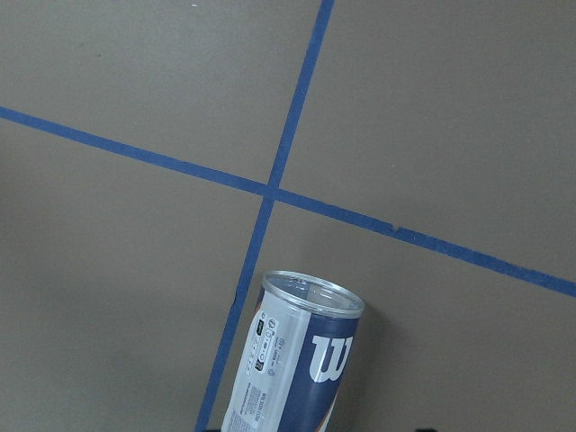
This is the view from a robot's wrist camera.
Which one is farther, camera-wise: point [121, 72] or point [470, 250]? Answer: point [121, 72]
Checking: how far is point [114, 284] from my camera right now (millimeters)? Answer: 375
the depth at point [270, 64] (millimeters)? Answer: 340
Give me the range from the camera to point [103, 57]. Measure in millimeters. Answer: 369
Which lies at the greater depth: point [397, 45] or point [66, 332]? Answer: point [66, 332]
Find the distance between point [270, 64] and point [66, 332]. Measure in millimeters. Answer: 303
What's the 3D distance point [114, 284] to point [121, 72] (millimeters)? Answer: 188
